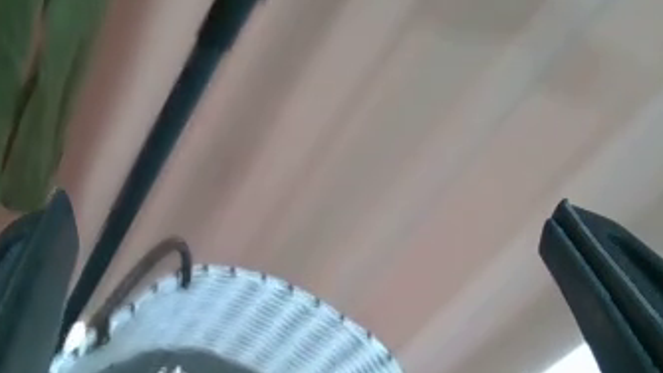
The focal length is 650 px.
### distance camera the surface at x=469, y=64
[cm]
The depth is 77.4 cm.

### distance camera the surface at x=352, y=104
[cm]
The depth is 79.9 cm.

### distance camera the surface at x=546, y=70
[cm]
The depth is 78.8 cm.

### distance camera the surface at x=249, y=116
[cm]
The depth is 79.6 cm.

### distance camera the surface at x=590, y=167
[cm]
The depth is 86.7 cm.

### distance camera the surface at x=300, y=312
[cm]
The depth is 75.8 cm.

